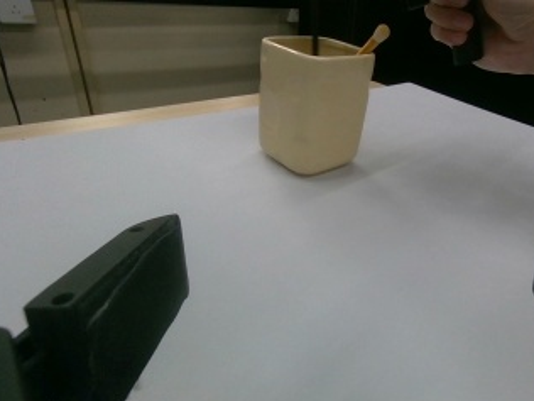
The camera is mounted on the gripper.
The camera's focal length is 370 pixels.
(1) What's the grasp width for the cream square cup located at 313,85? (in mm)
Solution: 97 millimeters
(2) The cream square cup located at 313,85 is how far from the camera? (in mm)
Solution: 296 millimeters
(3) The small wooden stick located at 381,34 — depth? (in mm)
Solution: 317 millimeters
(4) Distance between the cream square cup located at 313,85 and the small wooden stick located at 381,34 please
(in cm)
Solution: 8.0 centimeters
